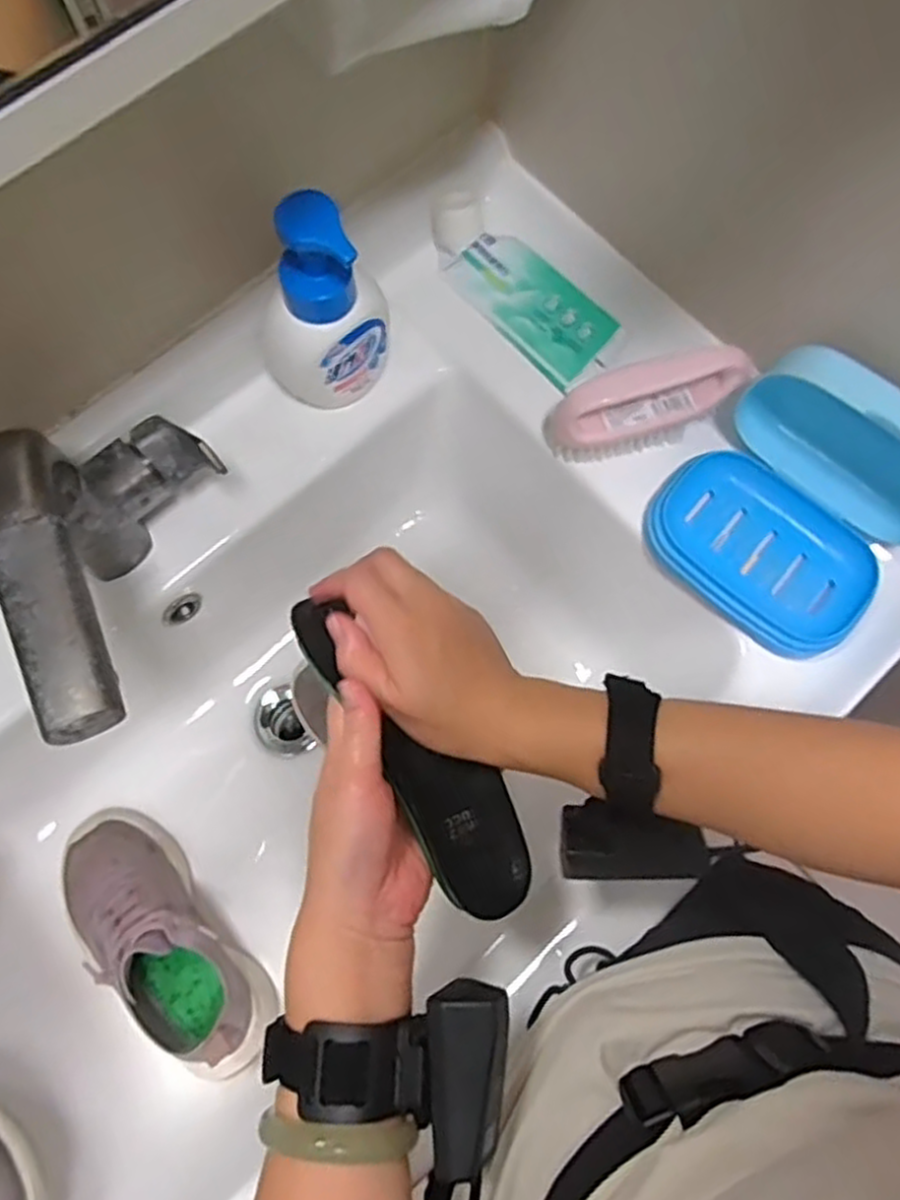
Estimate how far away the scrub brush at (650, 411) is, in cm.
51.3
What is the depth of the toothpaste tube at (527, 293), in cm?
55.3
